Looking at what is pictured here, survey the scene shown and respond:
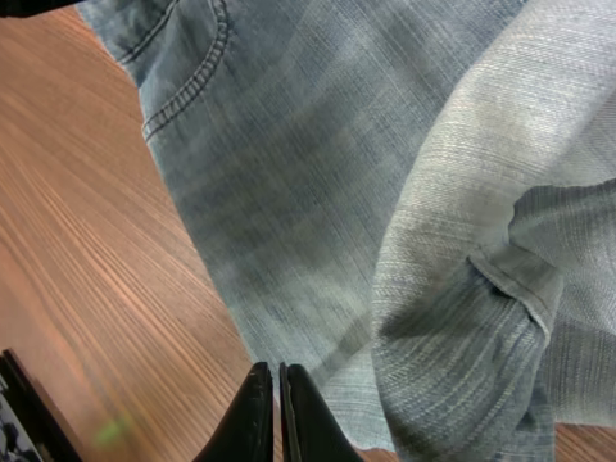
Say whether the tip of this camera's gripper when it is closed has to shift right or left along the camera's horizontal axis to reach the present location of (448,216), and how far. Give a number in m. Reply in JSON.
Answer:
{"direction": "right", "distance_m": 0.041}

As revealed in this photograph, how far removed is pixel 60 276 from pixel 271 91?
266 millimetres

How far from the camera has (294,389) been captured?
0.077m

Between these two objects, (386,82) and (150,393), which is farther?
(150,393)

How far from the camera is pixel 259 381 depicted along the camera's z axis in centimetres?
8.0

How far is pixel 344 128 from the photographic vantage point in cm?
17.3

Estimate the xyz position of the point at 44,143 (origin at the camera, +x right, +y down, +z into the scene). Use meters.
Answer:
(-0.212, -0.071, 0.321)

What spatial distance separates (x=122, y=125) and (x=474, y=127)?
23.2cm

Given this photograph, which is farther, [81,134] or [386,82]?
[81,134]

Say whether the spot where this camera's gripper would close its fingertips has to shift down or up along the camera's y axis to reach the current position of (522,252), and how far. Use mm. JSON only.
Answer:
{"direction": "up", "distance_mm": 28}

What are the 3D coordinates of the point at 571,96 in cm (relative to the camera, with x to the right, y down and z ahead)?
(5.9, -3.0, 9.7)

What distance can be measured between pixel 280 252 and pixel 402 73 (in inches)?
3.65

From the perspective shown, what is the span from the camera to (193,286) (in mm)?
250

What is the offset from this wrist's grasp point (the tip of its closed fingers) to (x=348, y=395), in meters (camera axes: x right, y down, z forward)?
(0.023, 0.037, 0.086)

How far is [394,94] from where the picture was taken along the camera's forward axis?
6.33 inches

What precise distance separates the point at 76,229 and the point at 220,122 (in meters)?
0.187

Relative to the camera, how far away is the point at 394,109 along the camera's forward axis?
162 millimetres

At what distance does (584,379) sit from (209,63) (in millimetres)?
194

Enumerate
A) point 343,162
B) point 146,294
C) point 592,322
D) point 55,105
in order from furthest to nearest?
point 55,105 > point 146,294 > point 343,162 > point 592,322

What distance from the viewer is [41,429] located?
392mm

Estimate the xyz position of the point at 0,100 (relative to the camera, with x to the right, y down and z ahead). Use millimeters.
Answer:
(-273, -116, 351)

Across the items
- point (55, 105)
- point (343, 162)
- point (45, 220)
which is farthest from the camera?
point (45, 220)

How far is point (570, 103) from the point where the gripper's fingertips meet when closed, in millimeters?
91

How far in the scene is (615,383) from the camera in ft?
0.429

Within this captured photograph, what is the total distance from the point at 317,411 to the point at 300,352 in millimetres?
132

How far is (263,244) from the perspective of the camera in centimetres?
19.9
